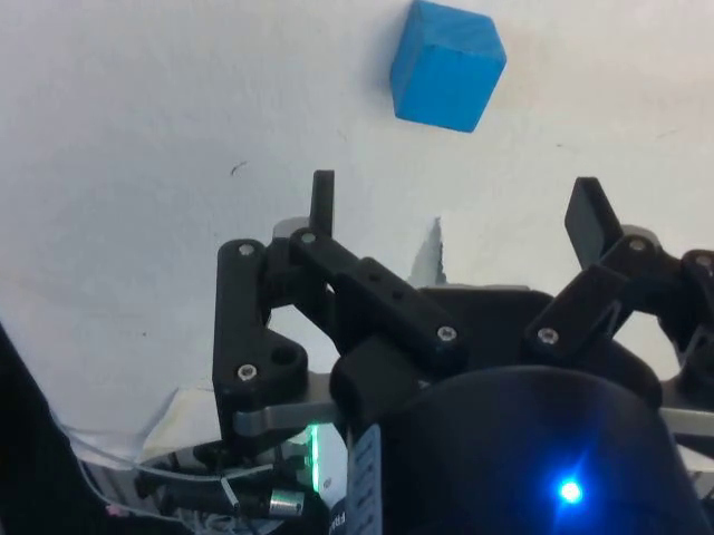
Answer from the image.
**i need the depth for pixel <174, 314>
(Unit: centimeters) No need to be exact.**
60 cm

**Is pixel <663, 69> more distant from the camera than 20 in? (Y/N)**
N

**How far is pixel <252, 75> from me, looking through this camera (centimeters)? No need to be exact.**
43 cm

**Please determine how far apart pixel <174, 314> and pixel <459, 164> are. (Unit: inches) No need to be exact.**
11 in

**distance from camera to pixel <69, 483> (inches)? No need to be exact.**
33 in

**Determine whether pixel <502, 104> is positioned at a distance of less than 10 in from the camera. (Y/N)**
N

